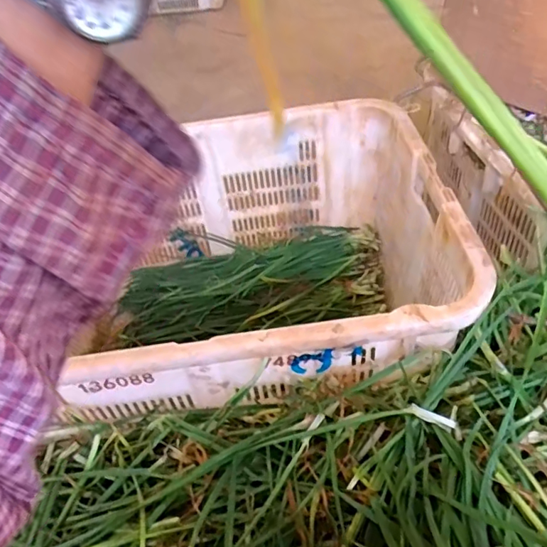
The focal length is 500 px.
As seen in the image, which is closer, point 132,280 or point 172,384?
point 172,384

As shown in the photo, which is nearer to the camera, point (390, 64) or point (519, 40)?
point (519, 40)

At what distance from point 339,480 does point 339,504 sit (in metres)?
0.02

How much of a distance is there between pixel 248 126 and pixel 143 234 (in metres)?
0.66

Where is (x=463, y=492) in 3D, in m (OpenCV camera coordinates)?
(0.173, 0.200, 0.457)

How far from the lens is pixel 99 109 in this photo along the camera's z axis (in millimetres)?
224

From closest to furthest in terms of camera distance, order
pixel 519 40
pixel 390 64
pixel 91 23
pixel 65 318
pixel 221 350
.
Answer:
pixel 91 23 → pixel 65 318 → pixel 221 350 → pixel 519 40 → pixel 390 64

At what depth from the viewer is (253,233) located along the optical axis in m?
0.98

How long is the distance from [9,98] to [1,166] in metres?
0.02

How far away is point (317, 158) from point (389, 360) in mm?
424

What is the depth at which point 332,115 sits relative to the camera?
0.81 metres

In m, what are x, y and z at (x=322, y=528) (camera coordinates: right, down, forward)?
(0.045, 0.238, 0.467)

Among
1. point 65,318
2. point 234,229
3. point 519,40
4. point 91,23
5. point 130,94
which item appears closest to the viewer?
point 91,23

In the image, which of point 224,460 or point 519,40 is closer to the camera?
point 224,460

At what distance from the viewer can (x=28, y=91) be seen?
0.15 meters

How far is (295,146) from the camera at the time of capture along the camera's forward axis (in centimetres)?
85.8

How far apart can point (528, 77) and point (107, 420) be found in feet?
2.42

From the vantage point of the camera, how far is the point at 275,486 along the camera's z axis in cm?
48.9

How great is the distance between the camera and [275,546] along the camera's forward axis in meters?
0.46

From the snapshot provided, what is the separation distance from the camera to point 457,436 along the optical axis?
0.49 meters

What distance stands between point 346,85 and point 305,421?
1321mm

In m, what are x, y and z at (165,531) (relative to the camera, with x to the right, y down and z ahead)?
(-0.106, 0.253, 0.492)

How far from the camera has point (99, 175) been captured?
7.17 inches
